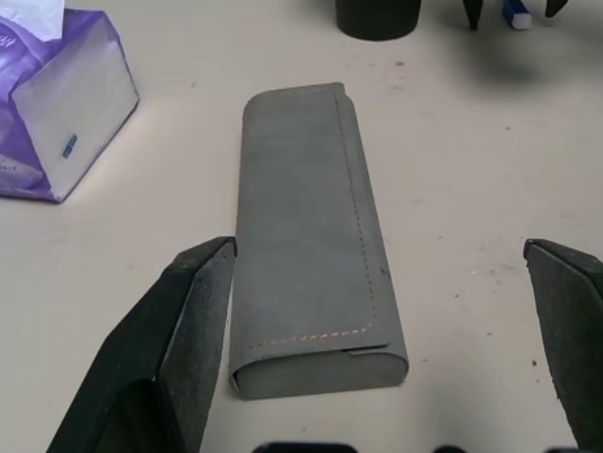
I'd like to know the distance between point (204, 231) and point (350, 423). [centimetres] Digits only. Answer: 10.8
How much distance lies between point (81, 445) and point (353, 174), point to point in centimetres? Digits only. Answer: 16.5
How far is it from point (174, 85) over to point (414, 405) in centimetres? Digits only. Answer: 24.3
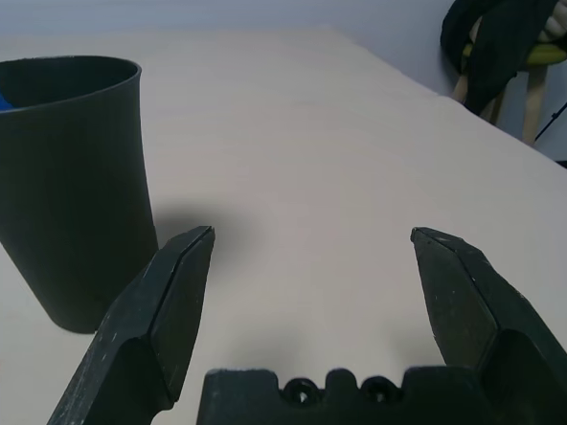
I'd like to know the distance between the cup at (63, 183) and point (319, 207). [centimetres] Digits only. Answer: 18.0
How much distance lies between point (57, 146) and point (461, 41), point to point in centimetres? Digits only. Answer: 152.4
How far is it from point (307, 82) over to point (407, 236) in centimetres? Digits only. Answer: 37.1
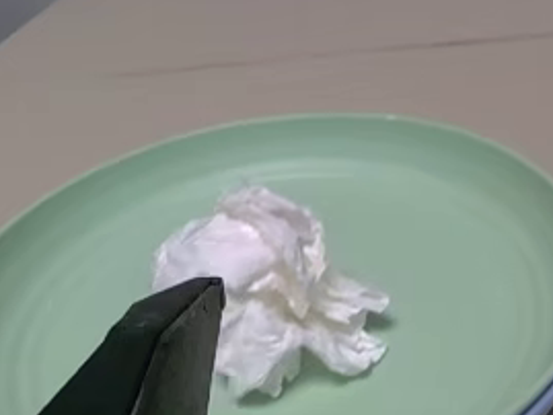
I'd like to know the distance between point (171, 21) and point (181, 321). [centimetres] Digits only. Answer: 50.7
How much distance lies between point (309, 13) and the mint green plate at (486, 259), point to point in centimetres? Digits only. Answer: 33.6
How far is it from point (457, 261) over to point (512, 35) in centimetres? Digits only. Answer: 24.1
